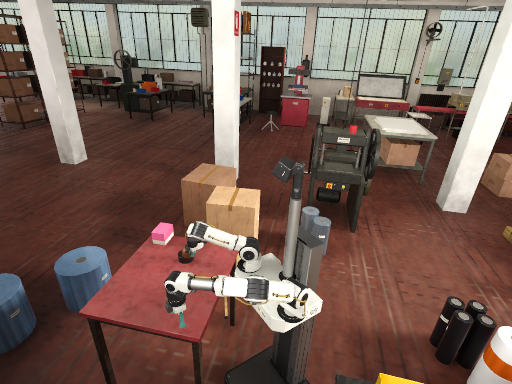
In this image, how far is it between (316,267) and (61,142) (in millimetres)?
5693

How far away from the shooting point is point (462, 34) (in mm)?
9028

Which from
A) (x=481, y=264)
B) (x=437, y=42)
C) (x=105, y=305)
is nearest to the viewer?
(x=105, y=305)

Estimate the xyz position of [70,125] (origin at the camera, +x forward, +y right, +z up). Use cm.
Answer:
(532.6, -336.9, 120.8)

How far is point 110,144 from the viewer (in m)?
6.757

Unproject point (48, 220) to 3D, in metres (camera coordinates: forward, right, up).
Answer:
(3.825, -2.706, -0.372)

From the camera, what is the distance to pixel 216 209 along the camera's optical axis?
2946 millimetres

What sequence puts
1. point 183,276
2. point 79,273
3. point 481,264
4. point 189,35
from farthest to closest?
point 189,35, point 481,264, point 79,273, point 183,276

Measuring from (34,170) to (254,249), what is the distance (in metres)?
5.514

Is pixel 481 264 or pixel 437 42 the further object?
pixel 437 42

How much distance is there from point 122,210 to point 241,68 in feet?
27.218

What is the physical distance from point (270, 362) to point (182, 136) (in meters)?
6.506

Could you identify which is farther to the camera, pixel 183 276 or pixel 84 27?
pixel 84 27

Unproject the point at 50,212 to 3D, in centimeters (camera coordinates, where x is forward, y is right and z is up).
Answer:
(400.3, -280.5, -28.0)

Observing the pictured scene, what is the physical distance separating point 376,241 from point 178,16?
34.602ft

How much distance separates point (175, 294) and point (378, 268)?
8.968ft

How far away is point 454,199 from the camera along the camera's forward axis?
4.388 meters

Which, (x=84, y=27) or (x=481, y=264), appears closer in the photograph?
(x=481, y=264)

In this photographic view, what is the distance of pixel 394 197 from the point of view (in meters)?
4.862

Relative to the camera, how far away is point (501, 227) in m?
4.135

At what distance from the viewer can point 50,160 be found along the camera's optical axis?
18.752 feet

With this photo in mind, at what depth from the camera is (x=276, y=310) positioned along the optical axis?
130.9 centimetres

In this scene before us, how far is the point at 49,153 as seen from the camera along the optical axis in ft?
19.890
